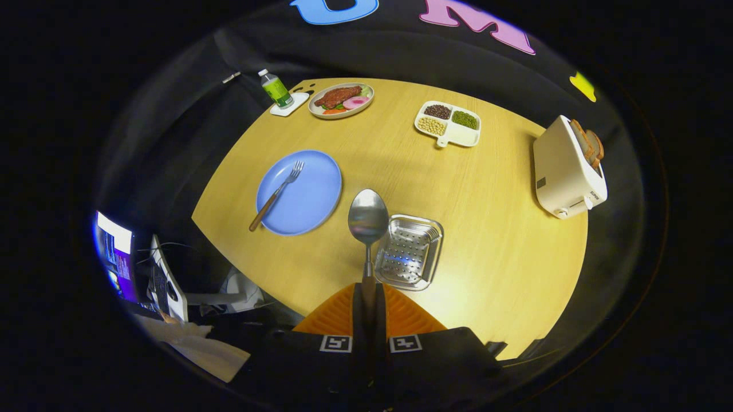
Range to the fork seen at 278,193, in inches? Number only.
14.6
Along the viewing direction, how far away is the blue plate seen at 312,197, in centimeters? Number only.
36.4
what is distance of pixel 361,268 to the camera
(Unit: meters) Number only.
0.310
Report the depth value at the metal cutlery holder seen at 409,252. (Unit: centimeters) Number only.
28.3
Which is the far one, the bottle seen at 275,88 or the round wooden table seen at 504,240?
bottle
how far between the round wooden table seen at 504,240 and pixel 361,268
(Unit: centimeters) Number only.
26.9
